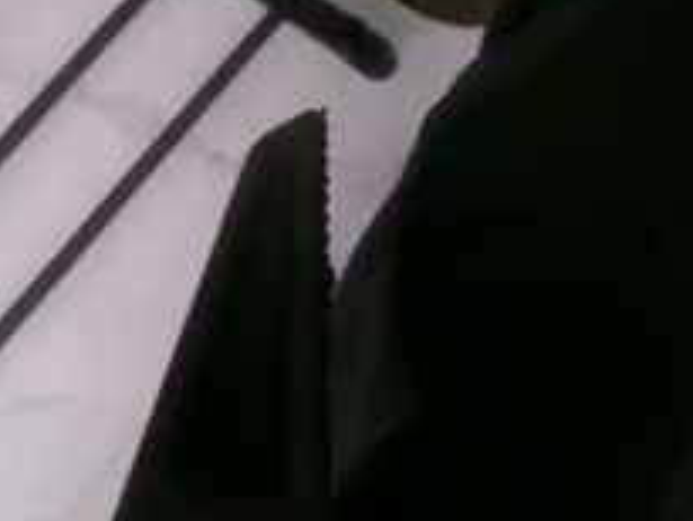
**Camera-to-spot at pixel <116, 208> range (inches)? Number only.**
44.1

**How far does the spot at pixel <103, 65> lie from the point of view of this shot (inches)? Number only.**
46.3

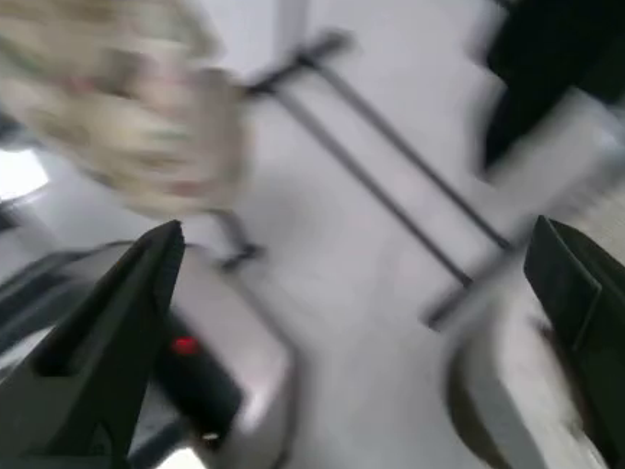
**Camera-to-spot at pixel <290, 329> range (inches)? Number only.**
39.6

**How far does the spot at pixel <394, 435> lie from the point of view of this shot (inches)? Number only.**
37.3

